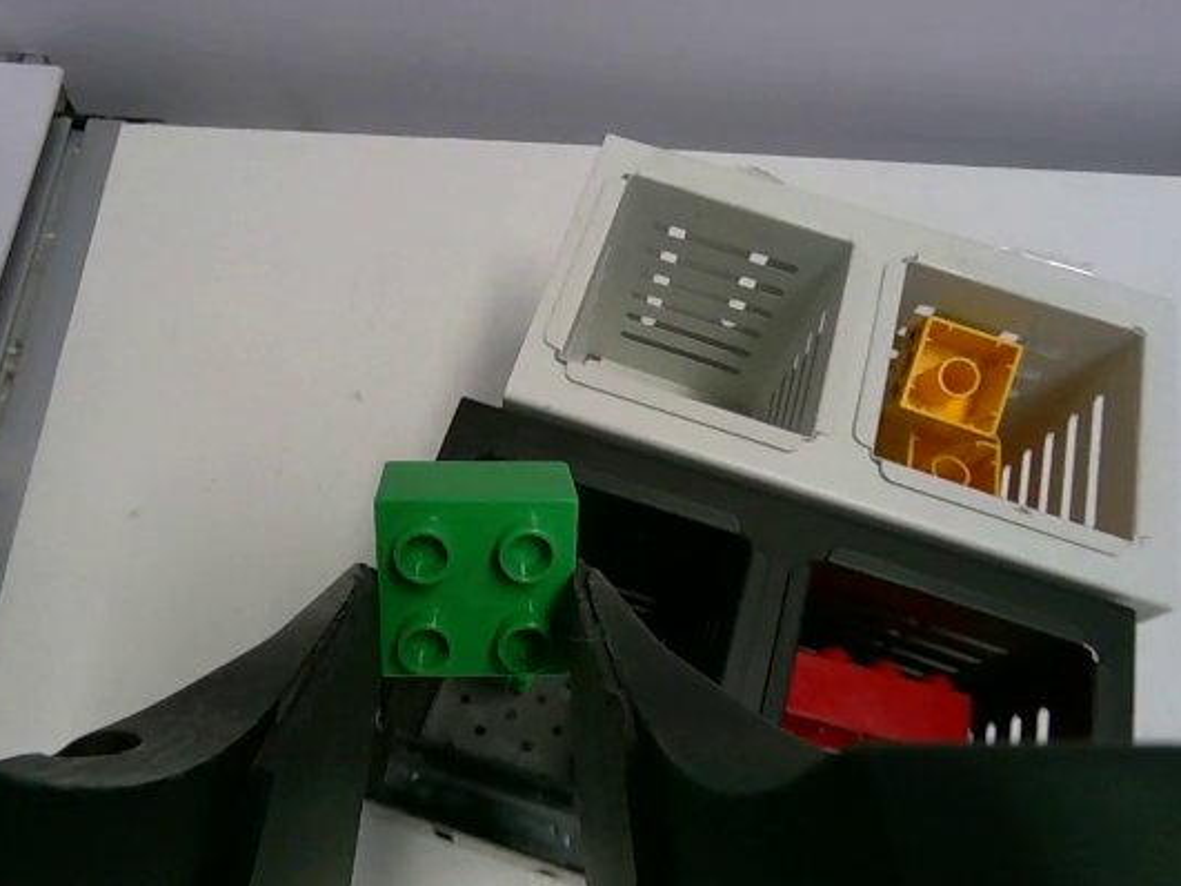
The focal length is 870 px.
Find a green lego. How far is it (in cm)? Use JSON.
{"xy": [477, 539], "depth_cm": 13.5}
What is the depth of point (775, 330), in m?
0.318
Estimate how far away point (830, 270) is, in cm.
28.2
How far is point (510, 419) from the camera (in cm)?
23.8
